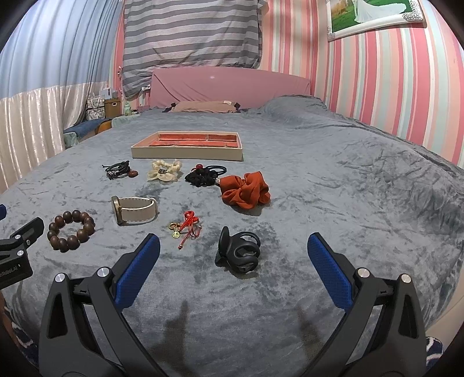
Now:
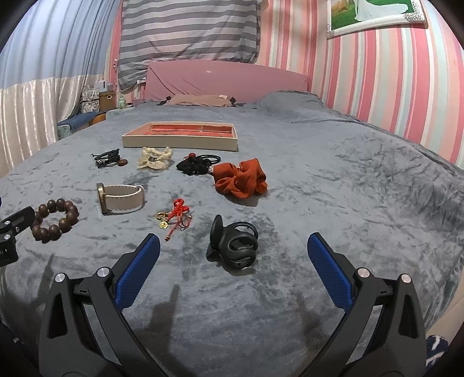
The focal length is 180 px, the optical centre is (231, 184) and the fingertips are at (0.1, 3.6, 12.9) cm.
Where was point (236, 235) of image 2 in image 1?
[241, 244]
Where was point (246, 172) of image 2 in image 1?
[250, 185]
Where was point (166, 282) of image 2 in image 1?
[180, 285]
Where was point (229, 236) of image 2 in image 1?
[235, 244]
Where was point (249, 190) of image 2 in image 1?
[253, 201]
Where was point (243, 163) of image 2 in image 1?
[247, 175]
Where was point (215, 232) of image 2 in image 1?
[222, 241]
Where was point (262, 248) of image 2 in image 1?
[265, 255]
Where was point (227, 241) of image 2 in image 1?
[233, 249]
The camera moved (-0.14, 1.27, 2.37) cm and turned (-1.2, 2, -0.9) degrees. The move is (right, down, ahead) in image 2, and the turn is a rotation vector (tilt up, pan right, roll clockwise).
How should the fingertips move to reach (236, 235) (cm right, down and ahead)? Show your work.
Same point in image 1: (241, 244)
Lens distortion: small
Corrected for the turn = (241, 244) rotated by (1.2, -2, 0.9) degrees = (234, 240)
Disparity in y = 240 - 235 = 5 px, too small to triangulate
Depth by eye ≈ 16.0 cm
Right of the camera = (x - centre x) * depth / focal length = (236 - 231) * 16.0 / 180 = 0.4 cm
Down from the camera = (y - centre y) * depth / focal length = (235 - 184) * 16.0 / 180 = 4.5 cm
From the fingertips = (right, down, depth) - fingertips = (0.4, 4.5, 16.0) - (0.1, 3.6, 12.9) = (0.3, 0.9, 3.1) cm
Between the fingers? no
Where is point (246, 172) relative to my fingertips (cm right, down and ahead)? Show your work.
Same point in image 1: (250, 185)
Lens distortion: small
Corrected for the turn = (250, 185) rotated by (1.2, -2, 0.9) degrees = (244, 181)
Disparity in y = 181 - 172 = 9 px, too small to triangulate
Depth by eye ≈ 25.1 cm
Right of the camera = (x - centre x) * depth / focal length = (246 - 231) * 25.1 / 180 = 2.1 cm
Down from the camera = (y - centre y) * depth / focal length = (172 - 184) * 25.1 / 180 = -1.7 cm
From the fingertips = (right, down, depth) - fingertips = (2.1, -1.7, 25.1) - (0.1, 3.6, 12.9) = (2.0, -5.3, 12.2) cm
Between the fingers? no
